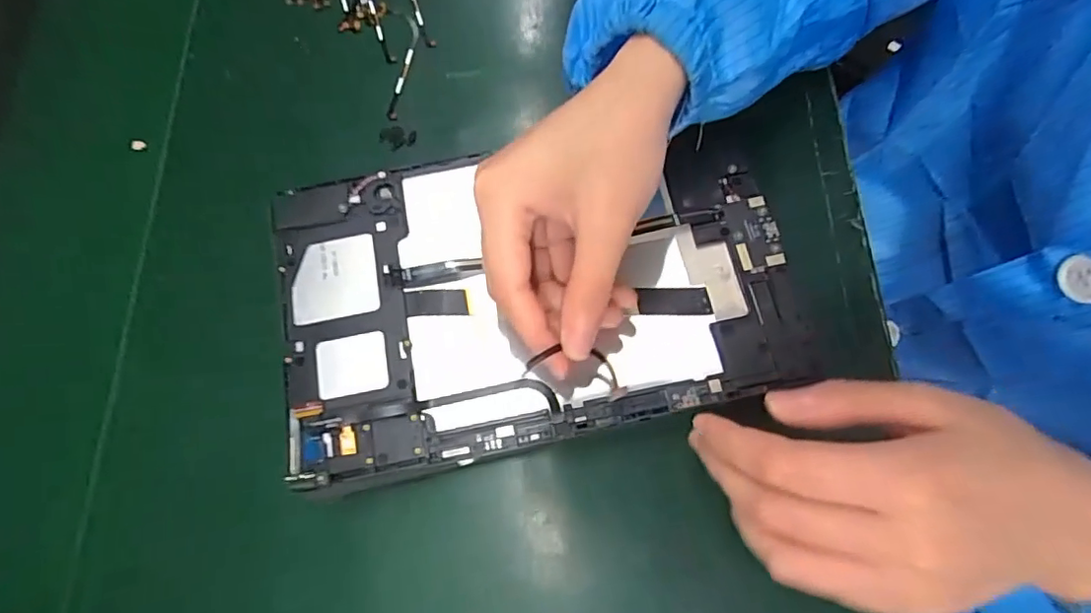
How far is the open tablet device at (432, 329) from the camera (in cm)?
27.5
